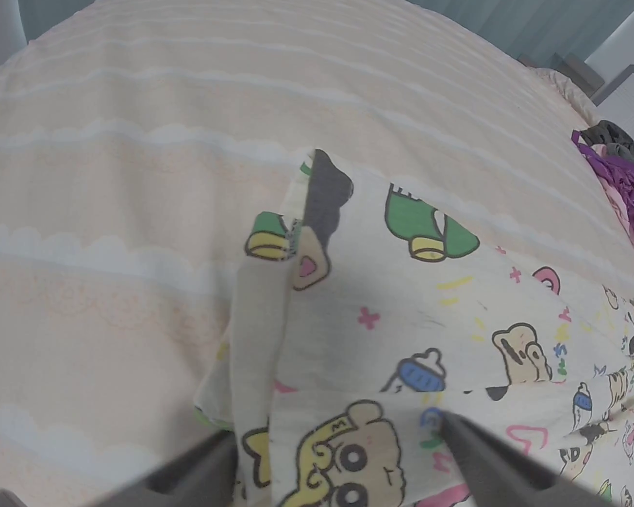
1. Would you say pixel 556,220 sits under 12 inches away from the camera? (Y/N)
Y
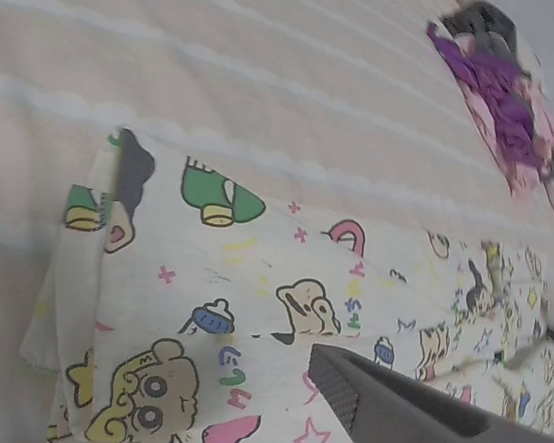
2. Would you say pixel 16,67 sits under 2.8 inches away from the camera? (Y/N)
N
